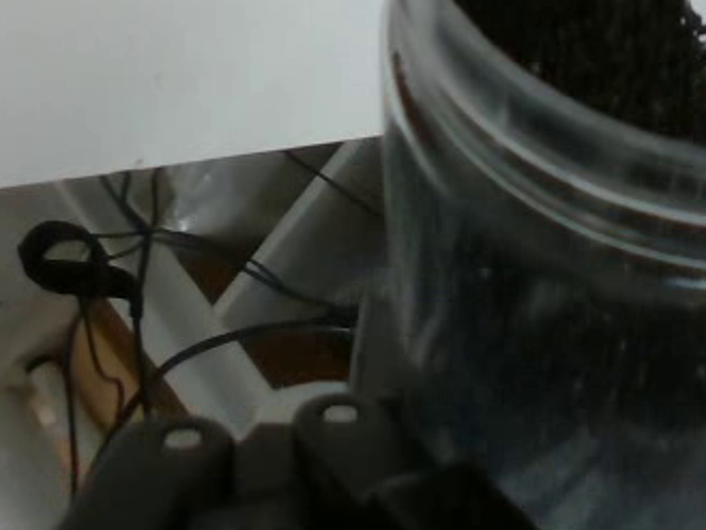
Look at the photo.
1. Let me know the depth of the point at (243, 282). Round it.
about 1.41 m
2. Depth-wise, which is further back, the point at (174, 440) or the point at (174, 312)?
the point at (174, 312)
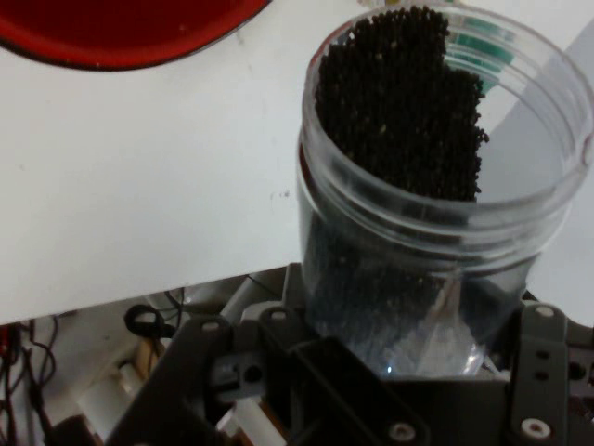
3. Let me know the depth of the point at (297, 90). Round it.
about 0.40 m
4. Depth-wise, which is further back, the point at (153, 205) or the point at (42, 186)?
the point at (153, 205)
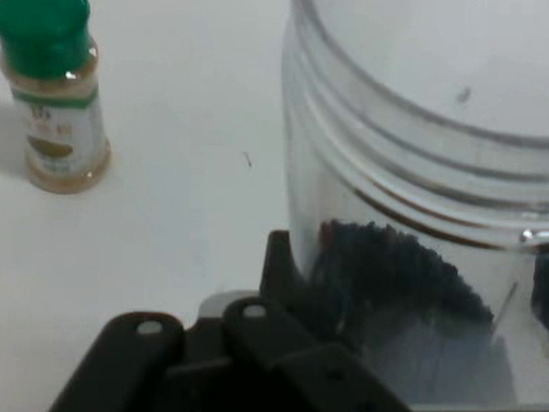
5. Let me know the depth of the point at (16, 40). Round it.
about 0.32 m
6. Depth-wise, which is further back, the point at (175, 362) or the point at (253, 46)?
the point at (253, 46)
